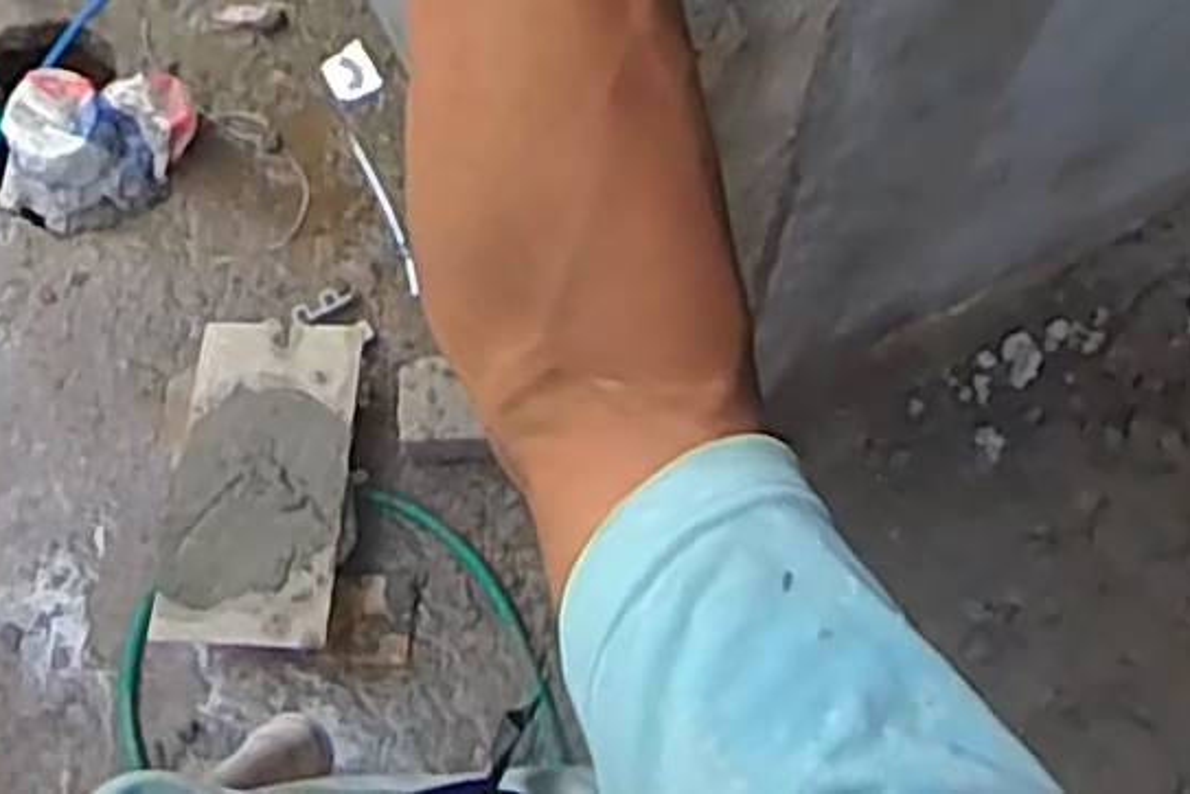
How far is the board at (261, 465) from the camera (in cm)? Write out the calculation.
Endpoints: (277, 319), (227, 646)
True size ≈ 37.7 cm
Size in pixels = √((277 - 227)² + (646 - 319)²) = 331 px
Focal length ≈ 1340 px
Depth = focal length × true size / size in pixels = 1340 × 37.7 / 331 = 152.6 cm
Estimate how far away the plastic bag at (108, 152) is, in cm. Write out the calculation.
Endpoints: (0, 127), (197, 127)
True size ≈ 25.6 cm
Size in pixels = 197 - 0 = 197 px
Depth = focal length × true size / size in pixels = 1340 × 25.6 / 197 = 174.1 cm
